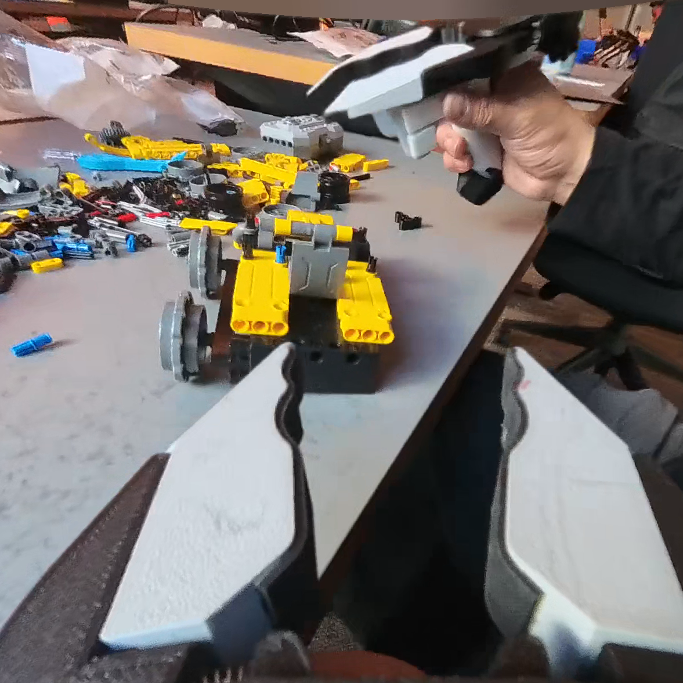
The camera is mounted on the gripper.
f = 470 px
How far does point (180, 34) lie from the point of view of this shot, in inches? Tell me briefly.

32.3in from the camera.

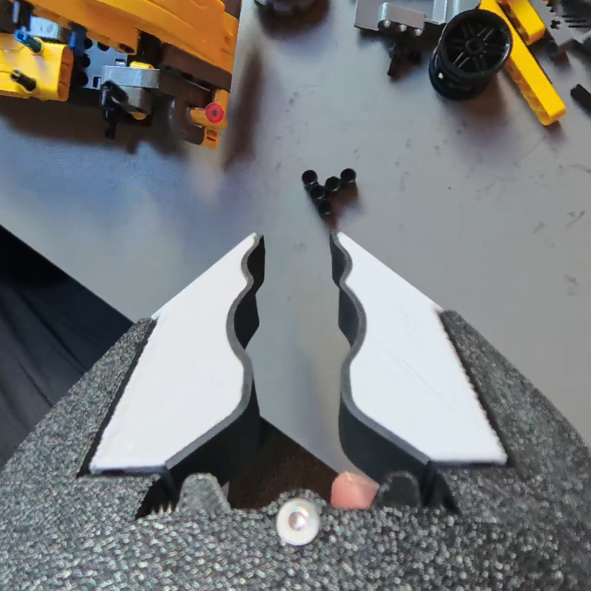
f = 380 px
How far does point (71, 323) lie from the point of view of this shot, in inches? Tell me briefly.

12.3in from the camera.

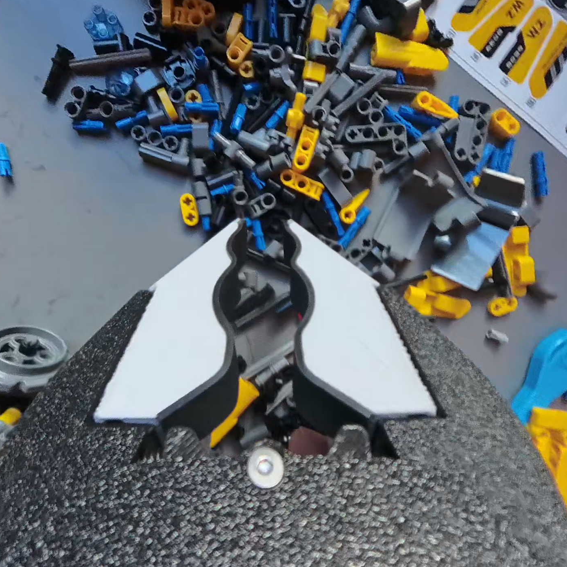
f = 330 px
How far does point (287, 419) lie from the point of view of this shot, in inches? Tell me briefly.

7.2in from the camera.

